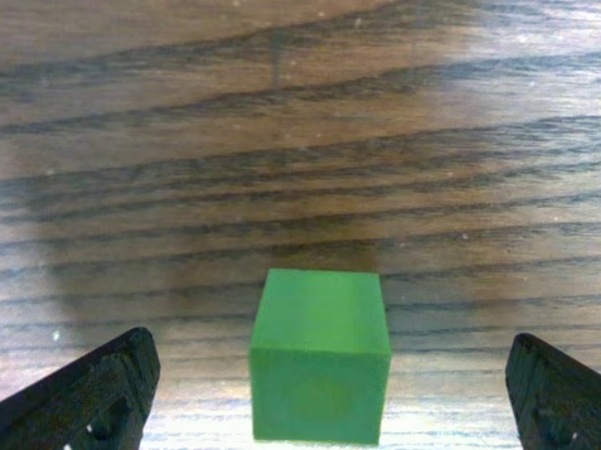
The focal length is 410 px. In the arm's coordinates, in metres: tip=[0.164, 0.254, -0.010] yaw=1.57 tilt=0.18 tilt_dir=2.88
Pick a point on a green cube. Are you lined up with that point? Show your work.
Green cube: at (315, 356)
Where the gripper would land: (333, 349)
Error right in the picture ~ -0.002 m
Error up in the picture ~ 0.015 m
Picture right, in the arm's axes = (cos(yaw), sin(yaw)) = (cos(1.57), sin(1.57)) = (0.001, 1.000)
Picture up, in the arm's axes = (-sin(yaw), cos(yaw)) = (-1.000, 0.001)
Move = error right * picture right + error up * picture up = -0.002 * (0.001, 1.000) + 0.015 * (-1.000, 0.001) = (-0.015, -0.002) m
Target = tip + move = (0.164, 0.254) + (-0.015, -0.002) = (0.149, 0.252) m
Distance to move = sqrt((-0.015)**2 + (-0.002)**2) = 0.015 m
Lined up (within 0.02 m)? 0.015 < 0.02, so yes
